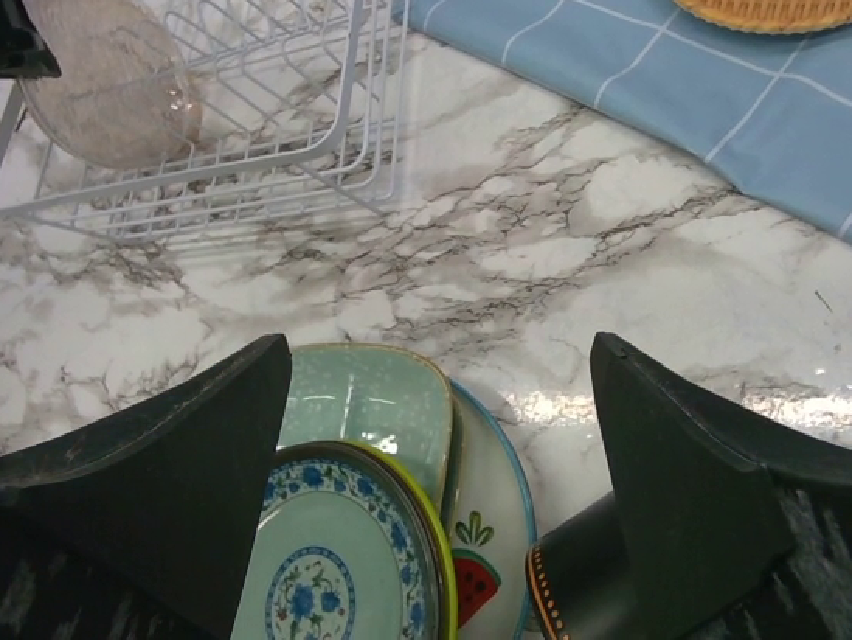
To drag the blue checked cloth at 796,118 toward the middle of the image, which side of it do you hold, left or right? left
Which side edge, right or left, could the blue checked cloth at 796,118 reach only after the longer sideways trip? left
